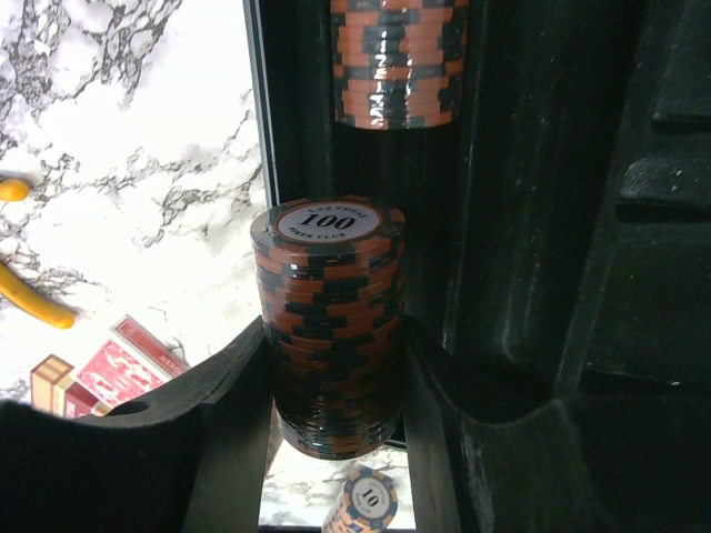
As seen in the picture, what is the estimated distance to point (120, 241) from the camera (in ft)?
0.860

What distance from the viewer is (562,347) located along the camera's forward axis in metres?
0.165

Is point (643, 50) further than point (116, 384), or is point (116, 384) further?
point (116, 384)

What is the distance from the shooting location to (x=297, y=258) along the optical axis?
96 mm

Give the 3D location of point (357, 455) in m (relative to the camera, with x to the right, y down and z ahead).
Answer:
(-0.001, 0.053, 0.124)

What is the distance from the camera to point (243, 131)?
19.7cm

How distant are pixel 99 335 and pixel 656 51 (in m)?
0.363

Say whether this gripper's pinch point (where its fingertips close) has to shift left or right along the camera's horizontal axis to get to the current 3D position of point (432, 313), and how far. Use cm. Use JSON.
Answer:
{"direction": "right", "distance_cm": 3.6}

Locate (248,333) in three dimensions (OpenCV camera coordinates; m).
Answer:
(-0.032, 0.018, 0.125)

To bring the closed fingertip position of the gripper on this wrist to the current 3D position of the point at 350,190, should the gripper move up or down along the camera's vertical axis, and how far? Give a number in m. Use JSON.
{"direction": "up", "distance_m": 0.048}

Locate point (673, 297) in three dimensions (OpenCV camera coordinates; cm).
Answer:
(11.7, 1.0, 15.9)

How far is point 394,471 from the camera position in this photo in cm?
31.2

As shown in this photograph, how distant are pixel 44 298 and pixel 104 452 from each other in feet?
1.100

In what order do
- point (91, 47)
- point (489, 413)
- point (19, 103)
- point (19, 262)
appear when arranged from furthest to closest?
point (19, 262)
point (19, 103)
point (91, 47)
point (489, 413)

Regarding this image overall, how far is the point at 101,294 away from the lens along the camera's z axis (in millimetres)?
297

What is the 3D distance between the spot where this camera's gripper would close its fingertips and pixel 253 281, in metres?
0.113

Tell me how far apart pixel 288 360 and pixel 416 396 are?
1.32 inches

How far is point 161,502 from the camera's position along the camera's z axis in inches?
2.42

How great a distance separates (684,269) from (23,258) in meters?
0.379

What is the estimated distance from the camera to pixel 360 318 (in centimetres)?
10.4

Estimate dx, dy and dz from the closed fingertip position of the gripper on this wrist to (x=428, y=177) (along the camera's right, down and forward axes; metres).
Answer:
(0.031, -0.053, 0.007)

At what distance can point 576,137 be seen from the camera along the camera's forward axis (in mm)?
139

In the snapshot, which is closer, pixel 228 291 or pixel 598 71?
pixel 598 71

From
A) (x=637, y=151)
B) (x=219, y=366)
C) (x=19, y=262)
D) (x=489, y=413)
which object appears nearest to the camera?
(x=489, y=413)

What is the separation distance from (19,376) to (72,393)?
0.339 feet

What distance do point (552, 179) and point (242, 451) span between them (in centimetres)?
12.9

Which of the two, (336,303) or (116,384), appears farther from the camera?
(116,384)
